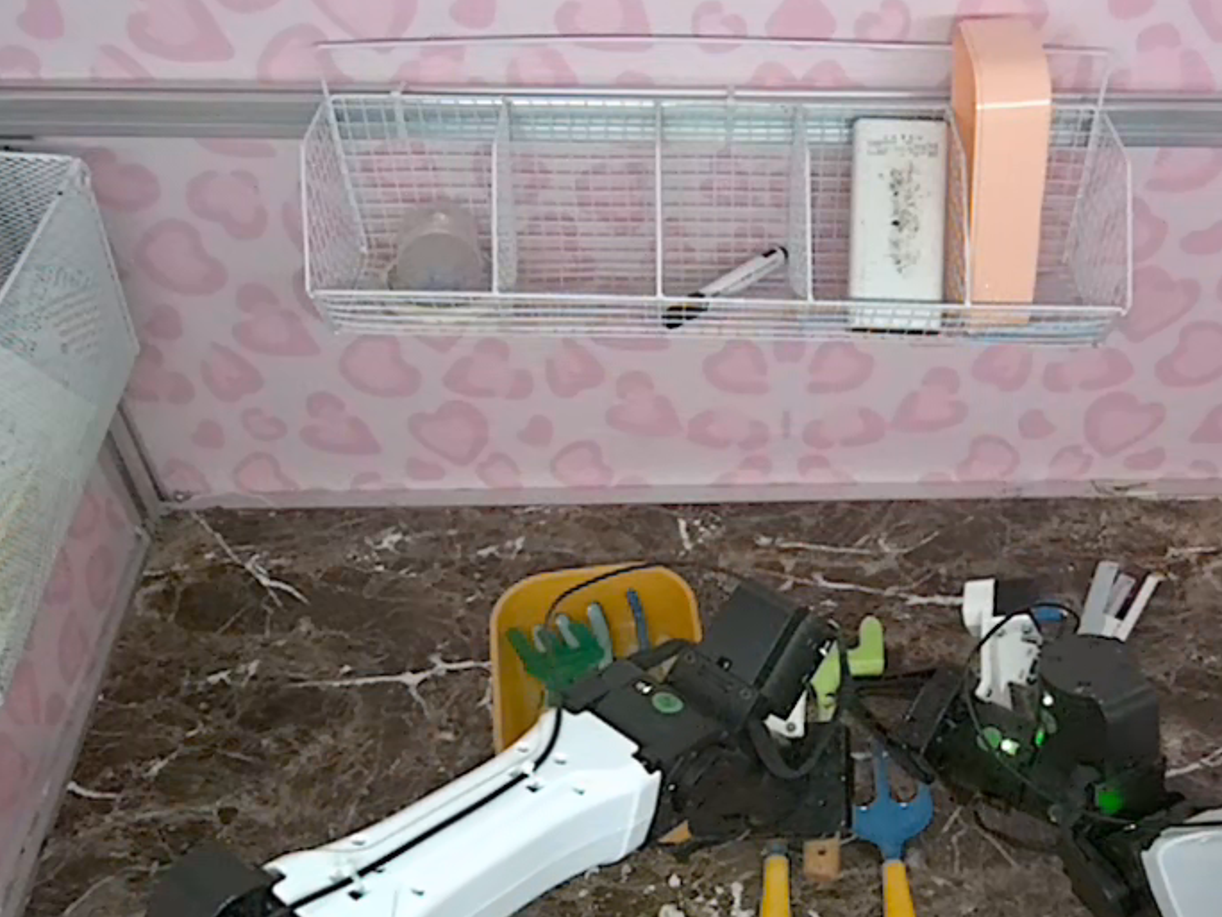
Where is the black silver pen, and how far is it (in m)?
(679, 313), 0.926 m
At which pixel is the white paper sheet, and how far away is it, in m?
(4, 433), 0.886 m
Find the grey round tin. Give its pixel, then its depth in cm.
(433, 258), 98.7 cm
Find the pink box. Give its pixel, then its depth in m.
(999, 65), 0.838 m
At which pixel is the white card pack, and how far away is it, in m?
(895, 168), 0.938 m
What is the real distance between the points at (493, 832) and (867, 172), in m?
0.589
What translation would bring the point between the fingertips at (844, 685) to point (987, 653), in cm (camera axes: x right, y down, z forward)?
8.7, -2.4, -5.7
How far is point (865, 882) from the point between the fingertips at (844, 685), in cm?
16.2
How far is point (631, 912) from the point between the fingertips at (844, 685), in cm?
23.0
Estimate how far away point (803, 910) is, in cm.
96.9
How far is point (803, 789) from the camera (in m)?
0.784
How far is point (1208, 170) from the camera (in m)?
1.029
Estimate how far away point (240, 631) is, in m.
1.141
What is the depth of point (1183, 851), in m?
0.691
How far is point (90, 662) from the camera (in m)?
1.180
